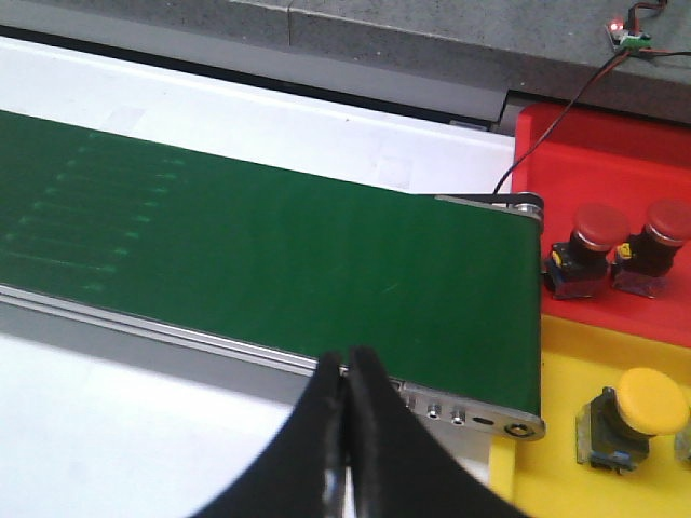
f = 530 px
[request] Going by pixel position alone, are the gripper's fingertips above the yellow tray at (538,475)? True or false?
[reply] true
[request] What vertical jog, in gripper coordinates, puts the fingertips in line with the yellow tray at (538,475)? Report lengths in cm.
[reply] down 18.2
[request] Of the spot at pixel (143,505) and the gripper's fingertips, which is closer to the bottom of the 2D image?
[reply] the spot at pixel (143,505)
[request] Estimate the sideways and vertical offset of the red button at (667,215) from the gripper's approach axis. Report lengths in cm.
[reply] right 22.6, down 4.2
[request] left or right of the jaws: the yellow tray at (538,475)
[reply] right
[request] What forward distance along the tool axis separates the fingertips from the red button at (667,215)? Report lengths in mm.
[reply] 268
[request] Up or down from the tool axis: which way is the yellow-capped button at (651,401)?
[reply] down
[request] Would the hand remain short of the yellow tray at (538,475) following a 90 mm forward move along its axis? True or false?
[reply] true
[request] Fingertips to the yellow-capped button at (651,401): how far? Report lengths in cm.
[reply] 24.5
